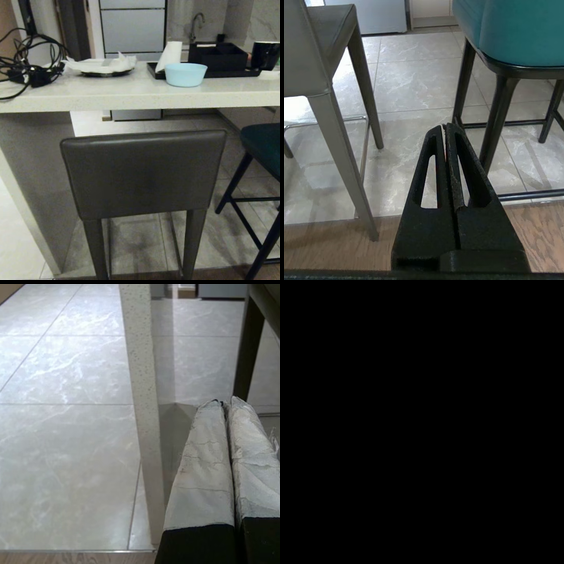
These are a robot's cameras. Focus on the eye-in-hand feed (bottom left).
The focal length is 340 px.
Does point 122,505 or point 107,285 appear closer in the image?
point 122,505

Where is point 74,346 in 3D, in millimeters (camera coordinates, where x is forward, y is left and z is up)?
(1640, 298, 364)

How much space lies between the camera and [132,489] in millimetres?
945

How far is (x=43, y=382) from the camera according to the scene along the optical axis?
4.611 feet

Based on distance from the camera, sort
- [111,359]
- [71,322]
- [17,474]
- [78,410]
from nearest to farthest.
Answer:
[17,474], [78,410], [111,359], [71,322]

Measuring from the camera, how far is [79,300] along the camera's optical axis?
2.108 metres

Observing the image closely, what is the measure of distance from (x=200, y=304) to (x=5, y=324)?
1076 millimetres

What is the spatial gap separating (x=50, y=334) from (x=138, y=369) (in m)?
1.377

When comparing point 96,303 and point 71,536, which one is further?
point 96,303

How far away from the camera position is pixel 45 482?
993mm

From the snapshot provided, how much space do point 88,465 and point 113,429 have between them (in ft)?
0.556

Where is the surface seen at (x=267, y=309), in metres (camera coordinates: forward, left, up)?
(0.550, -0.218, 0.198)

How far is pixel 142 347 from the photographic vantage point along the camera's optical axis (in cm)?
47.3

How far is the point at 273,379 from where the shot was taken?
1324 mm

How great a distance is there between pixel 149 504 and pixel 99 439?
44.9cm

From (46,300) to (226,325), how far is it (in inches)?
43.47

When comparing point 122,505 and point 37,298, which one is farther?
point 37,298

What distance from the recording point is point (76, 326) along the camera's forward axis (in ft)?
5.958

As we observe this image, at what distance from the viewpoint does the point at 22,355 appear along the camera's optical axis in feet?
5.230

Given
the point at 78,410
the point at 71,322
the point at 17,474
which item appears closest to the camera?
the point at 17,474

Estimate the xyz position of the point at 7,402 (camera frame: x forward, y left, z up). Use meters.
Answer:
(1.312, 0.477, 0.076)

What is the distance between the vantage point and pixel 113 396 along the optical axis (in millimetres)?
1302

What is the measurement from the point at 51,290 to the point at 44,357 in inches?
35.96
